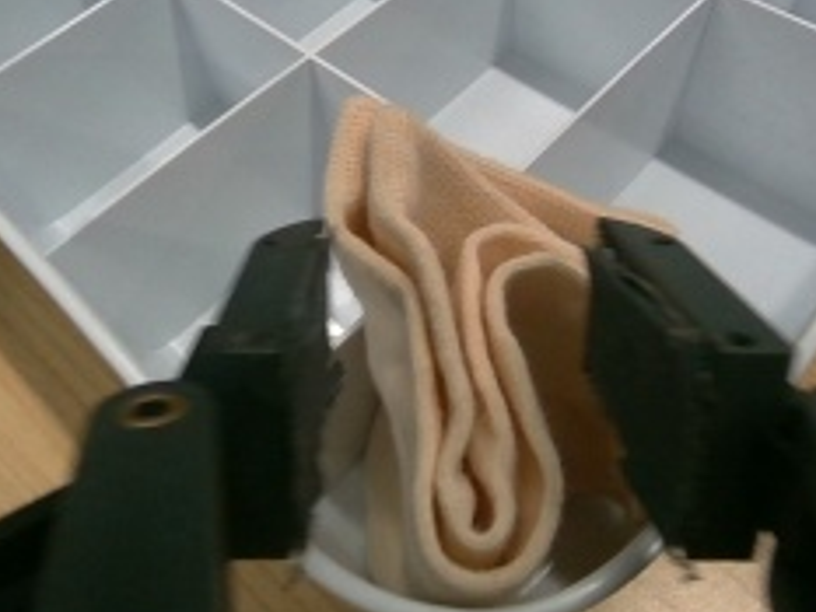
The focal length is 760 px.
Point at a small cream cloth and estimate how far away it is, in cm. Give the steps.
Position in the image: (474, 428)
Opposite edges: (464, 604), (496, 161)
Size in pixels = √((496 − 464)² + (604 − 161)²) = 444 px
Actual size ≈ 6.3 cm
Distance = focal length × actual size ÷ size in pixels = 760 × 6.3 ÷ 444 = 10.8 cm
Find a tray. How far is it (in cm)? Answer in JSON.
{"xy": [712, 12], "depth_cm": 18.8}
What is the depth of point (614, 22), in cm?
21.4
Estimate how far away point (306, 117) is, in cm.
19.6
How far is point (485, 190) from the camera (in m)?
0.118
